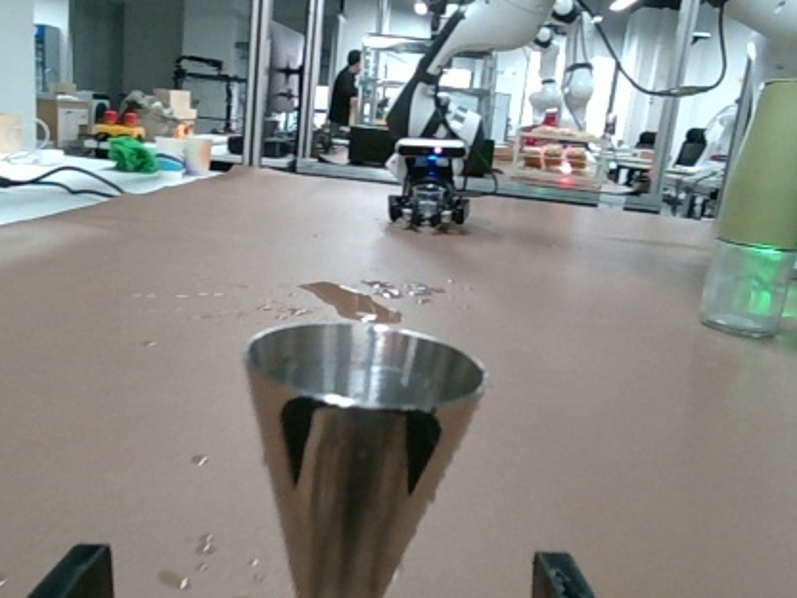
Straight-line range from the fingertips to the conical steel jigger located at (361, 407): 54 mm.
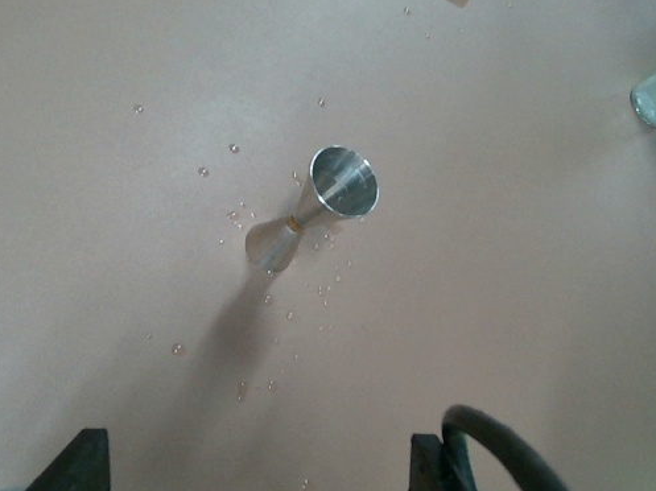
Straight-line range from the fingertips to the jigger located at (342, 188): 200 mm.
